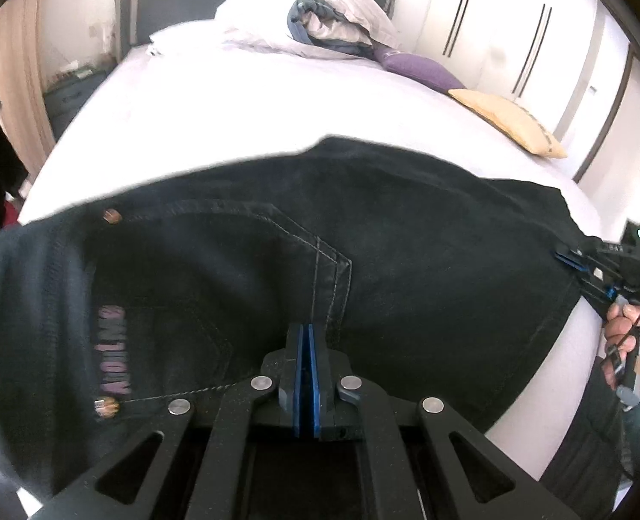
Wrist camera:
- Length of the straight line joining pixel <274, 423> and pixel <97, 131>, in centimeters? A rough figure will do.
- About 64 cm, straight-line.
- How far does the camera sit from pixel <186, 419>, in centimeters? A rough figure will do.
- The camera is 6 cm from pixel <186, 419>.
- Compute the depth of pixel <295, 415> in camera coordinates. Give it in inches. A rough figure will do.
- Around 3 in.
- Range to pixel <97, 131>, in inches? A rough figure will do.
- I'd say 14 in.
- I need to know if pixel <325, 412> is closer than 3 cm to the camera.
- no
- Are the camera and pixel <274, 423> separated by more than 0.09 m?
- no
